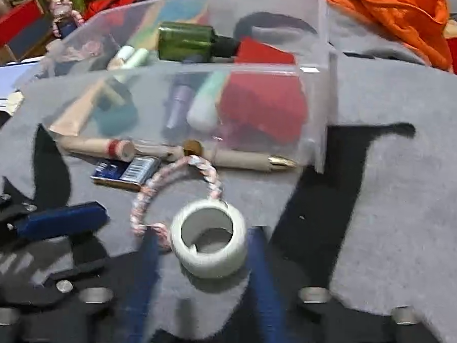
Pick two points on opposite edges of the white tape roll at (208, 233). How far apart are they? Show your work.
Actual size ~ 4.0 cm
Edge pixels: (208, 199), (208, 278)
Size in pixels = 278 - 199 = 79 px
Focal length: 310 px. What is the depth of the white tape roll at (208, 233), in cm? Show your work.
Distance = focal length * actual size / size in pixels = 310 * 4.0 / 79 = 15.7 cm
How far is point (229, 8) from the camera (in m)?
0.286
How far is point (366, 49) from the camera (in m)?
0.366
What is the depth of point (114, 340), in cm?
6.5
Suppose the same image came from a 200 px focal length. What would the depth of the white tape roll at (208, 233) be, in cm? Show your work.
Distance = focal length * actual size / size in pixels = 200 * 4.0 / 79 = 10.1 cm
